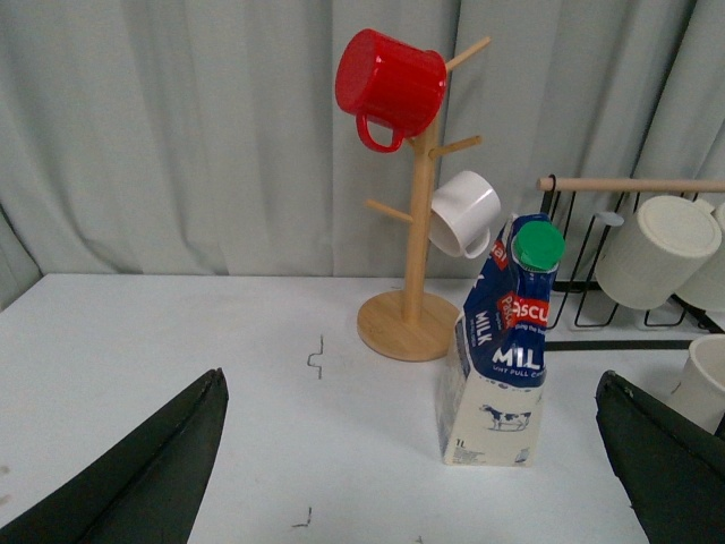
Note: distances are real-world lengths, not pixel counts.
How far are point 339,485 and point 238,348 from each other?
201 millimetres

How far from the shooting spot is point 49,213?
0.541 metres

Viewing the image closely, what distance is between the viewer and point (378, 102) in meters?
0.353

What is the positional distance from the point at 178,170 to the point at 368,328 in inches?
11.09

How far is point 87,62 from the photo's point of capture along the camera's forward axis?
0.440 metres

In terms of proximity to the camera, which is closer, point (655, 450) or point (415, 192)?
point (655, 450)

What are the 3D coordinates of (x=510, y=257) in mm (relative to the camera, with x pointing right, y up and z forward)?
(97, 14, 296)

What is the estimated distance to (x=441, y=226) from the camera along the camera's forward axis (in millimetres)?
475

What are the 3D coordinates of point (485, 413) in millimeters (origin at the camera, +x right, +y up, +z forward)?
(88, -96, 324)

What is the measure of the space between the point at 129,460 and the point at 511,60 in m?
0.486

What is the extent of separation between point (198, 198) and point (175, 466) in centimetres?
50.6

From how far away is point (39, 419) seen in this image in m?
0.405

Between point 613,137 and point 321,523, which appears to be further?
point 613,137

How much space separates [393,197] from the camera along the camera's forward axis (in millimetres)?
530

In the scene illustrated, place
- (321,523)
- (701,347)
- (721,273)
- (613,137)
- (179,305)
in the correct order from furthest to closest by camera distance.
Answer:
(179,305) → (613,137) → (721,273) → (701,347) → (321,523)

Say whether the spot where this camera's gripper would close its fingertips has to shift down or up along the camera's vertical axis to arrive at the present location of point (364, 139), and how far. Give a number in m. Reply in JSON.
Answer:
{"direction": "up", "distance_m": 0.136}

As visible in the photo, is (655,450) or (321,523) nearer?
(655,450)

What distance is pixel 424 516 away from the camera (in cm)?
33.4

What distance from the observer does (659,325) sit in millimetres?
527

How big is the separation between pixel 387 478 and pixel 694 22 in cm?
51.8

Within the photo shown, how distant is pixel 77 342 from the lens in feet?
1.633

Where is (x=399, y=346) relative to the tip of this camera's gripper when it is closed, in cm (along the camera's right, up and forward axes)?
(3.1, -5.0, 37.9)

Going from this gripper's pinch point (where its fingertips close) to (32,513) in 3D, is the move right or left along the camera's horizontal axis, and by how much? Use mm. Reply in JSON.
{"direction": "left", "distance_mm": 54}

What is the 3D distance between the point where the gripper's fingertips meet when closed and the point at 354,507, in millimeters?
282

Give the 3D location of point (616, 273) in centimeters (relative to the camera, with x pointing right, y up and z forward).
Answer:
(26.0, 0.5, 45.8)

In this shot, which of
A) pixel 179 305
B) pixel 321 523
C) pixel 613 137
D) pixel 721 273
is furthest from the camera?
pixel 179 305

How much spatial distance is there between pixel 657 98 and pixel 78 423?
0.672 meters
